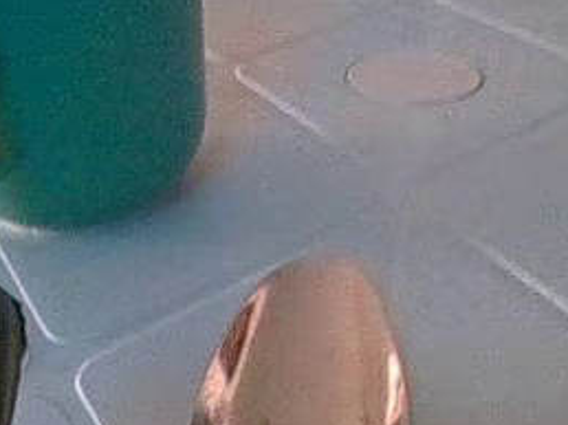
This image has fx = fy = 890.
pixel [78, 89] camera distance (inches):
8.1
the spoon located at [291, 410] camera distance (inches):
6.1
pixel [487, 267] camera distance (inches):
8.6
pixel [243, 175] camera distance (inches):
10.2
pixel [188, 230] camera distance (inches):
9.3
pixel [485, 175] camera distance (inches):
10.2
